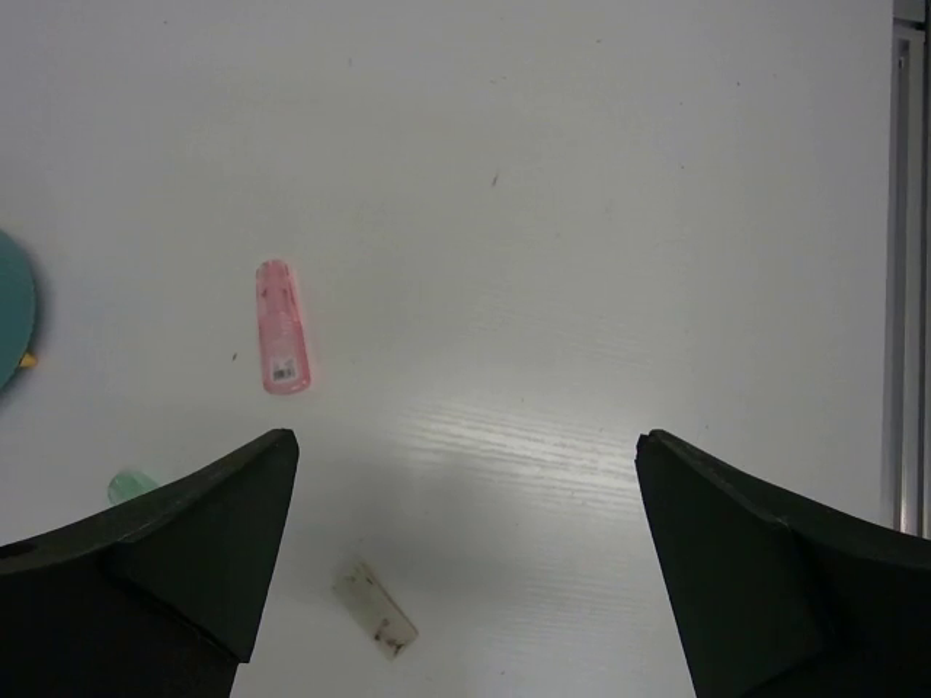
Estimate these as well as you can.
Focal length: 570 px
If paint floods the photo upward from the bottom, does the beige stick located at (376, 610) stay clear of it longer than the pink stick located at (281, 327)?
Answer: no
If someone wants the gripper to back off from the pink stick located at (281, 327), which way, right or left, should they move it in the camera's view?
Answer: right
